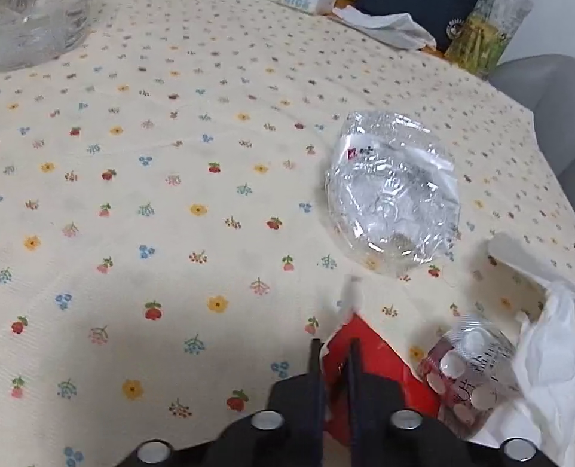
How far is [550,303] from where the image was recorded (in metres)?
0.109

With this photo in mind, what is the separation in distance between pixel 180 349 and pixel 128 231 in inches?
2.31

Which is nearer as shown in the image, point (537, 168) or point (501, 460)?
point (501, 460)

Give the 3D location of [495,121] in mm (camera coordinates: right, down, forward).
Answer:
(260, -148, 399)

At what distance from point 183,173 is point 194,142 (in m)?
0.028

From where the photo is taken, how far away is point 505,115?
1.435ft

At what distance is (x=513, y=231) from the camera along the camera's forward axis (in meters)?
0.238

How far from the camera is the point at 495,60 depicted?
19.67 inches

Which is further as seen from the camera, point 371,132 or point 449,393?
point 371,132

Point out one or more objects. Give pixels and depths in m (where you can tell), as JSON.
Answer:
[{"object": "red wrapper", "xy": [381, 371]}, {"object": "desk", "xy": [94, 233], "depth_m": 0.146}]

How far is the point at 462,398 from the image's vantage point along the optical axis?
0.378 ft

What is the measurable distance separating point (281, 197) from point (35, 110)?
0.570ft

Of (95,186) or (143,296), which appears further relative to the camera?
(95,186)

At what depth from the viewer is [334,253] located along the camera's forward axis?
0.174 metres

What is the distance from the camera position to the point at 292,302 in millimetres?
150

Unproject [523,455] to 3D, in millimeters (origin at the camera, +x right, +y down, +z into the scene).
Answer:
(47, 45, 53)

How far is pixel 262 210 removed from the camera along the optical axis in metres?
0.181

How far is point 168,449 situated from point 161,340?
6.3 cm
